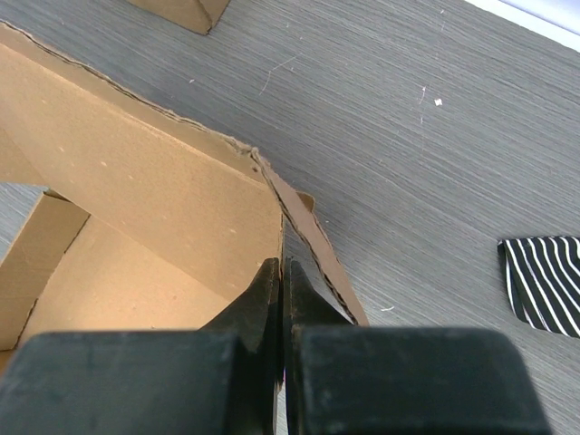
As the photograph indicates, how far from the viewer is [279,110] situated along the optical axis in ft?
1.230

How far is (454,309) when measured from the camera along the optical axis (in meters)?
0.333

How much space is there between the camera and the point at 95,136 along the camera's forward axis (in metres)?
0.180

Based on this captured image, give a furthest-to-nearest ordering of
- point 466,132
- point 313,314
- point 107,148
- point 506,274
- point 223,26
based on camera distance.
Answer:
point 223,26 > point 466,132 > point 506,274 > point 107,148 > point 313,314

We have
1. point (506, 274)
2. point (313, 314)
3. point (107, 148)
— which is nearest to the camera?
point (313, 314)

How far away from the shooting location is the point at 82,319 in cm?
37.3

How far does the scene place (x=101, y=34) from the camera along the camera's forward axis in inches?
16.29

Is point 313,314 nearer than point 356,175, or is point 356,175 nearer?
point 313,314

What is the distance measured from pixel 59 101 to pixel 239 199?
0.338 ft

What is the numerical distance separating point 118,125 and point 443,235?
0.296 meters

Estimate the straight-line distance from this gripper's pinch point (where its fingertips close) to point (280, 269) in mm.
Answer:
20

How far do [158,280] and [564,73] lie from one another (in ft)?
1.472

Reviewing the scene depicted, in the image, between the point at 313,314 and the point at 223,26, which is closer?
the point at 313,314

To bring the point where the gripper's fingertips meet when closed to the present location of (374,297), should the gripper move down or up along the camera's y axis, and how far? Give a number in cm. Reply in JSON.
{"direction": "down", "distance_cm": 5.6}

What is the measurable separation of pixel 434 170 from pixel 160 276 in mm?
295

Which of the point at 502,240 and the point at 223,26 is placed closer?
the point at 502,240

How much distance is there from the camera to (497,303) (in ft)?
1.078

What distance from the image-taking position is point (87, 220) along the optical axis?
0.385 meters

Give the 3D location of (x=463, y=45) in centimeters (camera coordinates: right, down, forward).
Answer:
(18.0, -17.7, 35.5)

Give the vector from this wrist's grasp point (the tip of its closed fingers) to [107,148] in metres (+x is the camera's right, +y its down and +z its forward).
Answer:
(-0.090, -0.056, 0.034)

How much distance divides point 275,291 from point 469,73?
35.2cm

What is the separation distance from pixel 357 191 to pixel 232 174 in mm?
232

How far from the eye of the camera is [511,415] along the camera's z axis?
1.16 inches

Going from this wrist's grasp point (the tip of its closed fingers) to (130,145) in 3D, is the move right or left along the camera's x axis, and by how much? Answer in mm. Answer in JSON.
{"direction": "left", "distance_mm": 71}

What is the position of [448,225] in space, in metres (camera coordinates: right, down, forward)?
(0.157, 0.003, 0.341)

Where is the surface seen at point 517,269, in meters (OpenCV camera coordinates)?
(0.207, 0.043, 0.315)

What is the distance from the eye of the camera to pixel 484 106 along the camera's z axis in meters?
0.347
